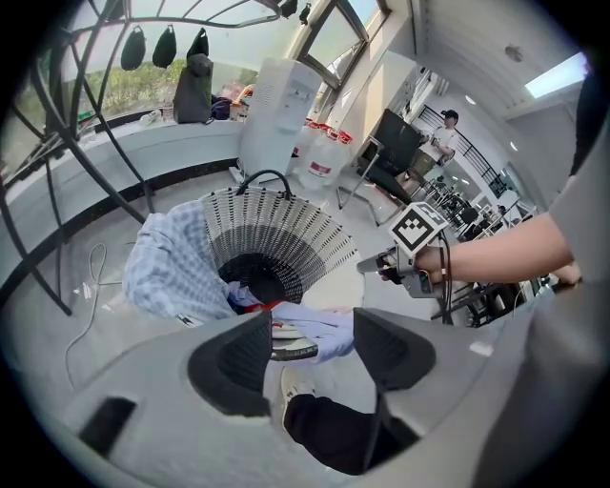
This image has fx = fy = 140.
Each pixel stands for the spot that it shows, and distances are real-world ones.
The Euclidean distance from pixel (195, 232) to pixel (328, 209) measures 105.4cm.
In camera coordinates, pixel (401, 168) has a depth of 117.9cm.
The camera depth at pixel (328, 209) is 120.1cm.
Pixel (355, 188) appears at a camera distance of 110.6cm.
